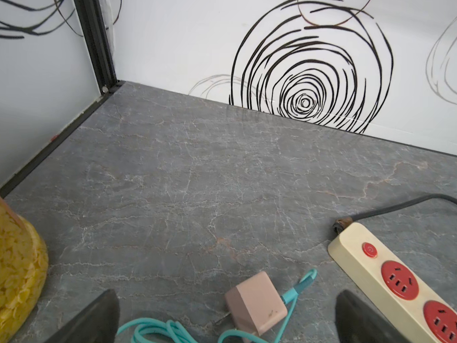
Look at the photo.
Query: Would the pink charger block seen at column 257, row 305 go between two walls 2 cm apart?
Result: nope
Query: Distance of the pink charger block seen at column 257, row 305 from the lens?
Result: about 20 cm
